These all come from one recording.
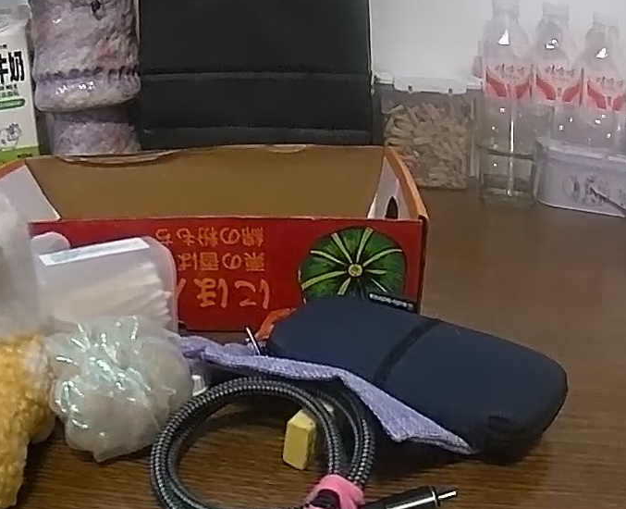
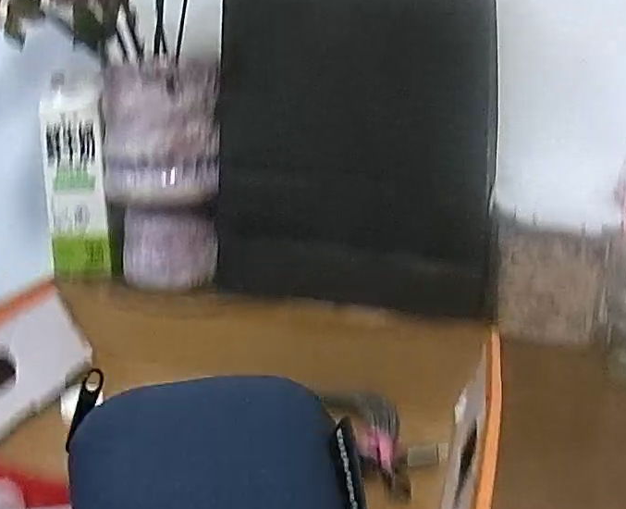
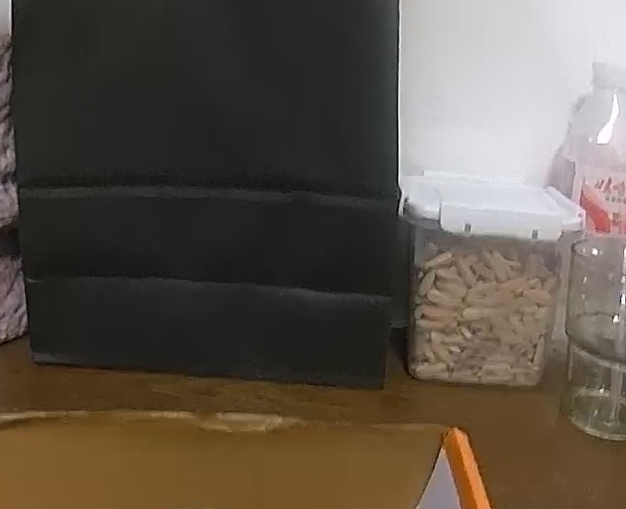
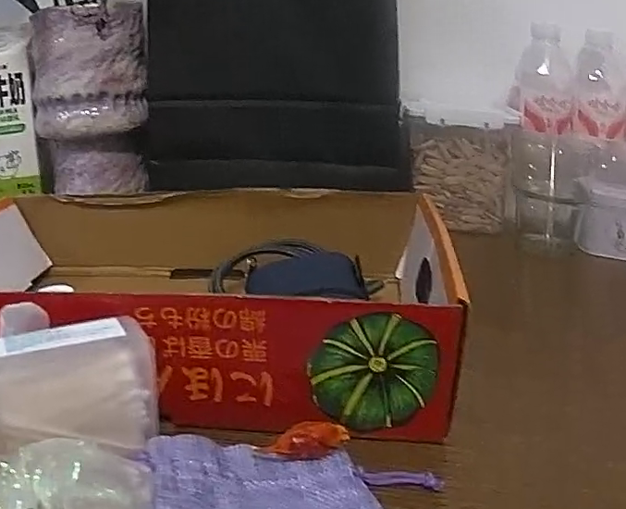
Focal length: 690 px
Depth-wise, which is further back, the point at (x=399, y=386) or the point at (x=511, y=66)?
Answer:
point at (x=511, y=66)
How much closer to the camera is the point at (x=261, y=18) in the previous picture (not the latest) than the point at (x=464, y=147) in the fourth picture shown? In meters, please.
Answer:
0.269
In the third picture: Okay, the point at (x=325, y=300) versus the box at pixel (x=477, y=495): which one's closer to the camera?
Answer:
box at pixel (x=477, y=495)
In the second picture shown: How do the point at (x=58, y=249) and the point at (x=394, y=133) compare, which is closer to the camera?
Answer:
point at (x=394, y=133)
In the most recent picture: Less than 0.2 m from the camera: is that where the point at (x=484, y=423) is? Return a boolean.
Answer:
False
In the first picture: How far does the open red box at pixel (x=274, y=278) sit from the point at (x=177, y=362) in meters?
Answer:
0.109
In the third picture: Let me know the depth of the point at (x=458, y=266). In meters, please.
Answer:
0.431
